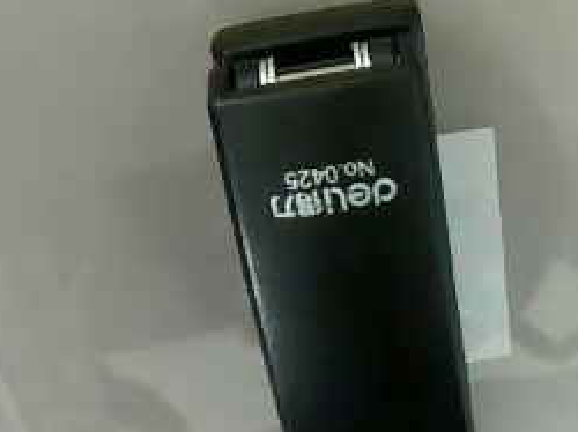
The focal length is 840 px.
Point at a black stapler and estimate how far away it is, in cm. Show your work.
Position in the image: (347, 356)
Endpoints: (270, 372), (462, 346)
Size in the image = √((462 − 270)² + (372 − 346)²) = 194 px
Real size ≈ 2.6 cm
Distance from the camera = focal length × real size / size in the image = 840 × 2.6 / 194 = 11.3 cm
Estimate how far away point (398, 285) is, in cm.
10.8
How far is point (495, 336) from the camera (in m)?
0.168
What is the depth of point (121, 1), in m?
0.123
